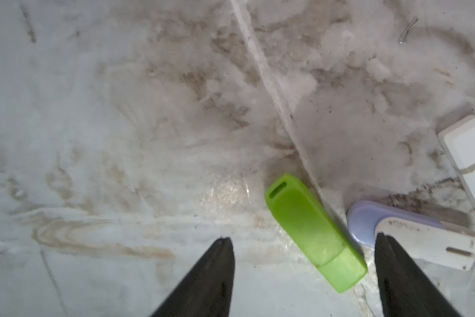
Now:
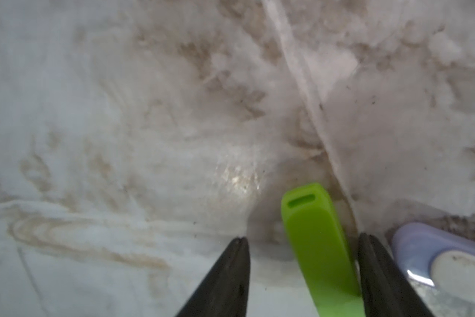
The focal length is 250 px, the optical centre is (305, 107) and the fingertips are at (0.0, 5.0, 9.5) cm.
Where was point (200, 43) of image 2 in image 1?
[197, 72]
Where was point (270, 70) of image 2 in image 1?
[251, 91]
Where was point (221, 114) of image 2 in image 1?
[215, 126]
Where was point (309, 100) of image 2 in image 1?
[282, 112]
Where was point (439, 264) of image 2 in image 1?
[381, 229]
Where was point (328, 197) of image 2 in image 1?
[300, 185]
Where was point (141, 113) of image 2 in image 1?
[151, 128]
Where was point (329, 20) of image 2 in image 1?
[294, 53]
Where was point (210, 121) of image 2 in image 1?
[206, 132]
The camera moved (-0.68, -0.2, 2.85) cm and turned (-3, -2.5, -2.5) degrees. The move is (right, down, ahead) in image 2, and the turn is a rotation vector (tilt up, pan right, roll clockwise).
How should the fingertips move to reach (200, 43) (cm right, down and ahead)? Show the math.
Same point in image 1: (197, 72)
Lens distortion: small
Corrected for the turn = (197, 72) rotated by (3, 2.5, 2.5) degrees = (211, 55)
Disparity in y = 55 − 43 = 12 px
Pixels from centre = 55 − 107 = -52 px
Depth = (focal length × move down − pixels from centre × move ahead) ÷ disparity = (250 × (-0.2) − (-52) × 2.85) ÷ 12 = (-50 − (-148.2)) ÷ 12 = 98.2 ÷ 12 = 8.2 cm
Right of the camera = (x − centre x) × depth ÷ focal length = (200 − 305) × 8.2 ÷ 250 = -3.4 cm
Down from the camera = (y − centre y) × depth ÷ focal length = (43 − 107) × 8.2 ÷ 250 = -2.1 cm
From the fingertips = (right, down, depth) − fingertips = (-3.4, -2.1, 8.2) − (0.0, 5.0, 9.5) = (-3.4, -7.1, -1.3) cm
Is that point where the fingertips would close? no
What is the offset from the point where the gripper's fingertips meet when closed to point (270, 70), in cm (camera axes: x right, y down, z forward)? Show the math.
Same point in image 1: (251, 91)
Lens distortion: small
Corrected for the turn = (251, 91) rotated by (3, 2.5, 2.5) degrees = (263, 76)
Disparity in x = 263 − 270 = -7 px, too small to triangulate
Estimated depth ≈ 8.8 cm
Right of the camera = (x − centre x) × depth ÷ focal length = (270 − 305) × 8.8 ÷ 250 = -1.2 cm
Down from the camera = (y − centre y) × depth ÷ focal length = (70 − 107) × 8.8 ÷ 250 = -1.3 cm
From the fingertips = (right, down, depth) − fingertips = (-1.2, -1.3, 8.8) − (0.0, 5.0, 9.5) = (-1.2, -6.3, -0.7) cm
Is that point where the fingertips would close? no
